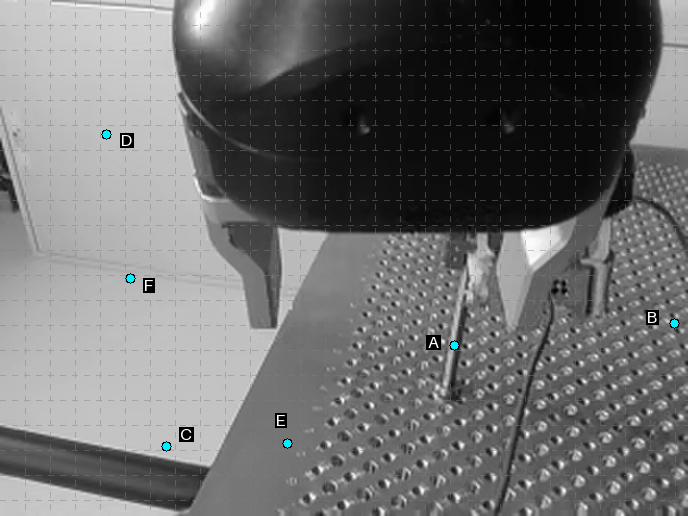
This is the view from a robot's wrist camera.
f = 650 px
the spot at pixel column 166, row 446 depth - 51.5 in.
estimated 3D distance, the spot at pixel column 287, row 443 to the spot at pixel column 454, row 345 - 4.9 in.
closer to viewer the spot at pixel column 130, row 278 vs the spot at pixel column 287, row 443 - The spot at pixel column 287, row 443.
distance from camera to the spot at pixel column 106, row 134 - 62.0 in.
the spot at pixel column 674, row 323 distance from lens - 20.6 in.
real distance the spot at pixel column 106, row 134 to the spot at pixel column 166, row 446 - 29.8 in.
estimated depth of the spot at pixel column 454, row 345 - 16.8 in.
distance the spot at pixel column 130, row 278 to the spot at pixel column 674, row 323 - 59.9 in.
